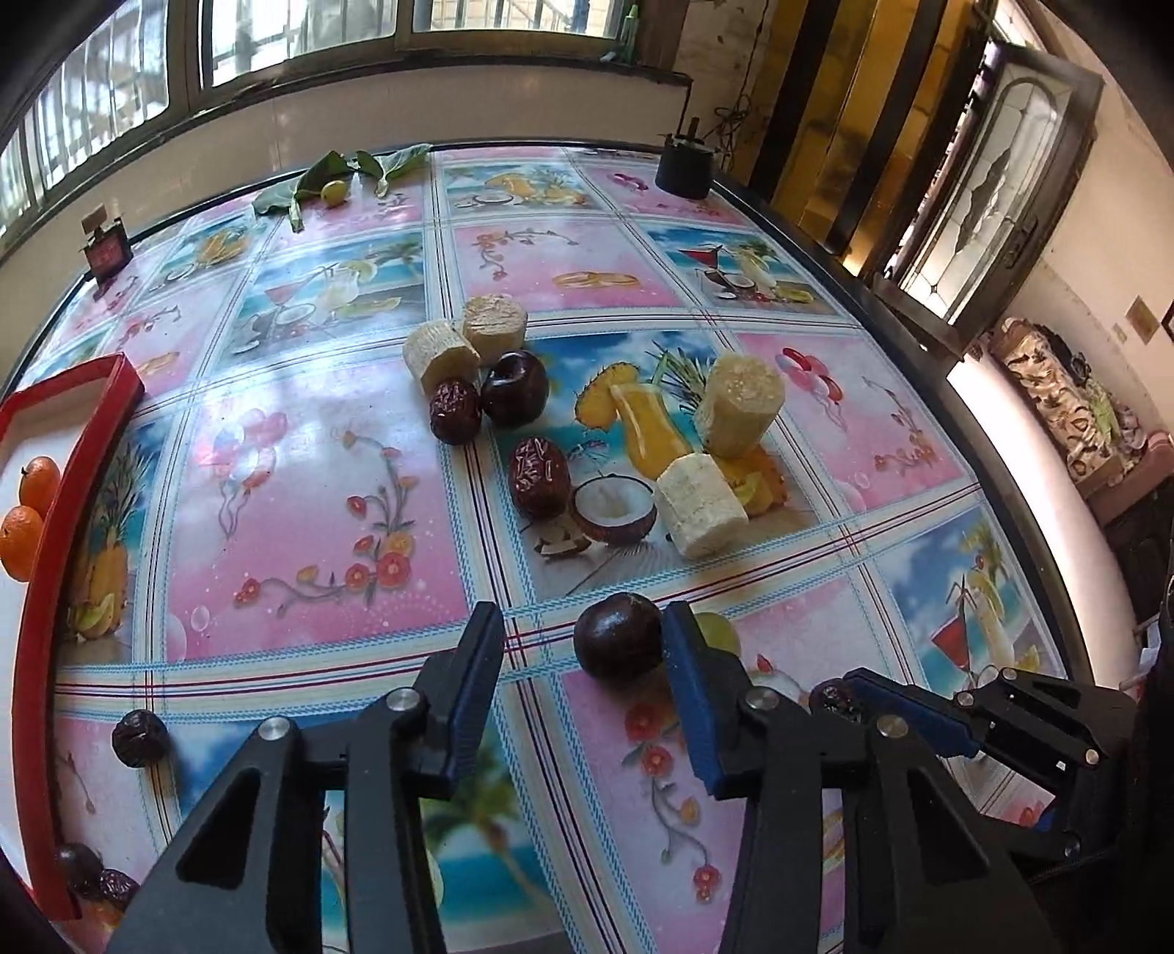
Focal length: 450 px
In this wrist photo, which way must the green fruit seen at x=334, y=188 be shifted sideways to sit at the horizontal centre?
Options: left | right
right
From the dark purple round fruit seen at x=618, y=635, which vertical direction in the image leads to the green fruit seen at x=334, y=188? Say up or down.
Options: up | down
up
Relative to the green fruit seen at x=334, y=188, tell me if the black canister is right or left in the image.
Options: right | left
right
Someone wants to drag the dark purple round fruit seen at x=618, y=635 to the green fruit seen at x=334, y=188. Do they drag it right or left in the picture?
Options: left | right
left
